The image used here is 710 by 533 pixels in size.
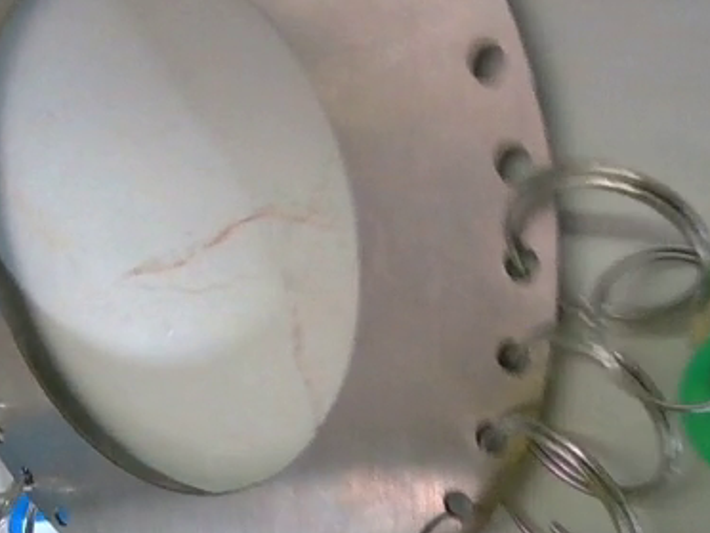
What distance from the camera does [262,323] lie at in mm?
117

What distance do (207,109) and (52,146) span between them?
0.127ft

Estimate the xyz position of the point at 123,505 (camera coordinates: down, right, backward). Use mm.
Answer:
(47, -45, -146)

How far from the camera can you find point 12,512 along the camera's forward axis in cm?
16.9

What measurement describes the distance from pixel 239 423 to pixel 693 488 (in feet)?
0.238

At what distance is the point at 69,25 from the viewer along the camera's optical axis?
0.127m

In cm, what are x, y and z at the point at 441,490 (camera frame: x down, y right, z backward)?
(3.1, 1.2, -10.3)

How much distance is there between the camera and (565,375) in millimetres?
90

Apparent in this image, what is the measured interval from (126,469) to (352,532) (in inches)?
2.07

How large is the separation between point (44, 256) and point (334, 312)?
2.66 inches

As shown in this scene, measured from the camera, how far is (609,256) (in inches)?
3.30

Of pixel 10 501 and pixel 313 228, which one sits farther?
pixel 10 501

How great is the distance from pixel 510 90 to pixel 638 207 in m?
0.020

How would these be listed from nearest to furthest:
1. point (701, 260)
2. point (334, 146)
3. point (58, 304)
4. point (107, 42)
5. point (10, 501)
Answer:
point (701, 260), point (334, 146), point (107, 42), point (58, 304), point (10, 501)

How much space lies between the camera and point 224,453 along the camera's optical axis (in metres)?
0.130

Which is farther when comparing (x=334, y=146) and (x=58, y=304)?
(x=58, y=304)

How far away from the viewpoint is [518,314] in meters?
0.092

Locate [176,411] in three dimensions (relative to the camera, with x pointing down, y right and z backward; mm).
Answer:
(26, -32, -135)

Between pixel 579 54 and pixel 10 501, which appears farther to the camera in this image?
pixel 10 501

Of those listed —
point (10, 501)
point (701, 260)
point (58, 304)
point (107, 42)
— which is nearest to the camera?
point (701, 260)

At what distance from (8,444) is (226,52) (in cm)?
10.5

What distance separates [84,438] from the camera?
5.86 inches

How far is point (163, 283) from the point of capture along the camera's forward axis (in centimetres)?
12.9
